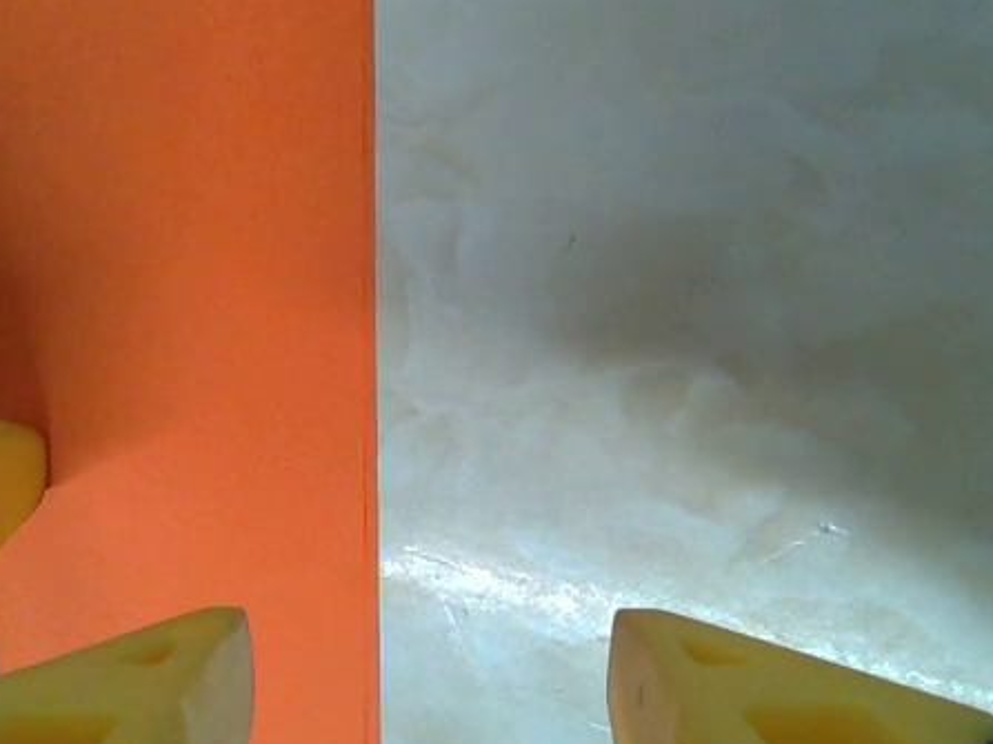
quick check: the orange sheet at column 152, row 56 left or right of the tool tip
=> My answer: left.
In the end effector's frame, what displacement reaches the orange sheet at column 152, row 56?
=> Move the gripper 48 millimetres to the left, 48 millimetres up and 88 millimetres forward.
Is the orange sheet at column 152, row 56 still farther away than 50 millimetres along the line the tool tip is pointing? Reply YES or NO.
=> YES
